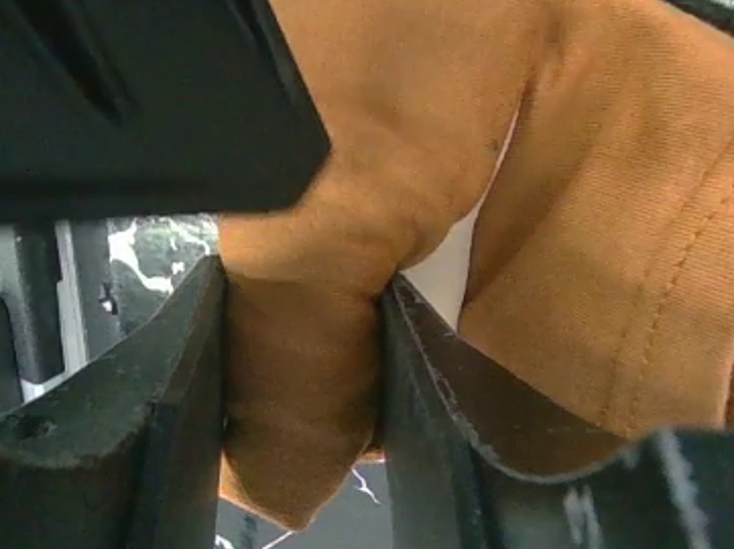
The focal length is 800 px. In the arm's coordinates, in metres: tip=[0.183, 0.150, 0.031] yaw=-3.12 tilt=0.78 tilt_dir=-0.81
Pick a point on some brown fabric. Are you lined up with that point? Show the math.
Brown fabric: at (718, 238)
Where the gripper would land if lowered straight down: (380, 241)
Gap right in the picture ~ 0.068 m
Gap up in the picture ~ 0.027 m
Picture right, in the arm's axes = (cos(yaw), sin(yaw)) = (cos(-3.12), sin(-3.12)) = (-1.000, -0.022)
Picture up, in the arm's axes = (-sin(yaw), cos(yaw)) = (0.022, -1.000)
Move = gap right * picture right + gap up * picture up = 0.068 * (-1.000, -0.022) + 0.027 * (0.022, -1.000) = (-0.067, -0.028) m
Goal = tip + move = (0.183, 0.150) + (-0.067, -0.028) = (0.116, 0.122) m
Length of the move = sqrt((-0.067)**2 + (-0.028)**2) = 0.073 m
Lined up (within 0.02 m)? 0.073 >= 0.02, so no
